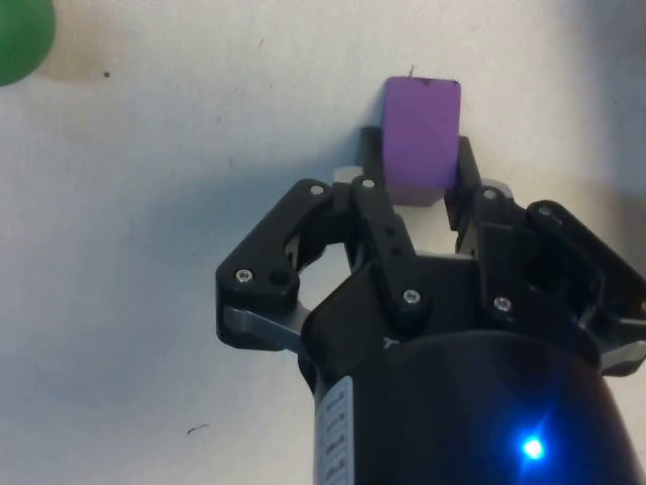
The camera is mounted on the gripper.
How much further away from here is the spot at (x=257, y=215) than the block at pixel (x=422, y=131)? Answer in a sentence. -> The spot at (x=257, y=215) sits 0.037 metres further back.
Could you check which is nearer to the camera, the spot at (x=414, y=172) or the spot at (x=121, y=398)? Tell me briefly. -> The spot at (x=414, y=172).
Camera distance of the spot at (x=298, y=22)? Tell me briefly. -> Roughly 0.219 metres from the viewpoint.
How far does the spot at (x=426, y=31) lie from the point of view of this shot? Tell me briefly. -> Roughly 0.224 metres.
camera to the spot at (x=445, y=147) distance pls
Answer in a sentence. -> The spot at (x=445, y=147) sits about 0.231 metres away.
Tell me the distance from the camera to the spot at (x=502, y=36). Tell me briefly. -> Roughly 0.227 metres.
